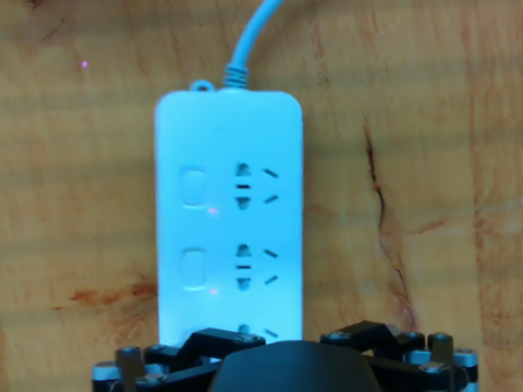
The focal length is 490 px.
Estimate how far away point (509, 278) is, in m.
0.29
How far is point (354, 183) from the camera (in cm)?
28.3
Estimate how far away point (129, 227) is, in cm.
27.8
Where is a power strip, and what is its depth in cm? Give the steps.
Position in the image: (230, 131)
Opposite edges: (157, 214), (302, 214)
Size in pixels = 302 - 157 = 145 px
Physical size ≈ 7.4 cm
Depth = focal length · physical size / size in pixels = 490 · 7.4 / 145 = 25.0 cm
